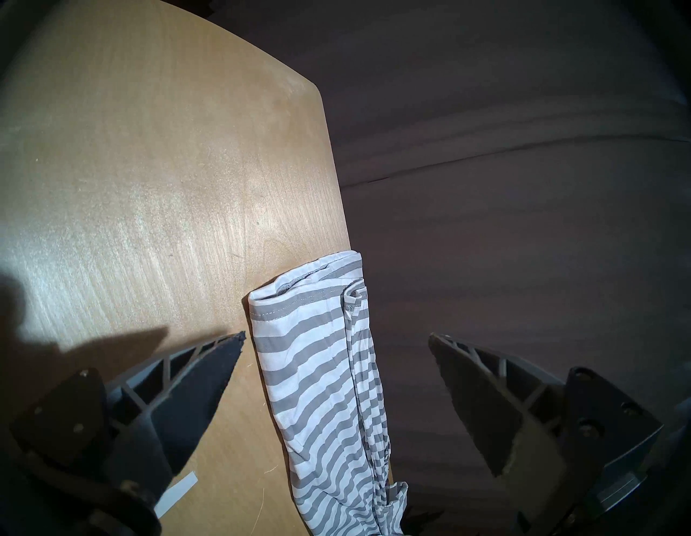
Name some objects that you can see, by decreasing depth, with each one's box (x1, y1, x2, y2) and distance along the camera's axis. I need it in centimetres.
1. gray white striped cloth: [249, 251, 407, 536]; 30.2 cm
2. white paper strip: [154, 471, 198, 519]; 13.5 cm

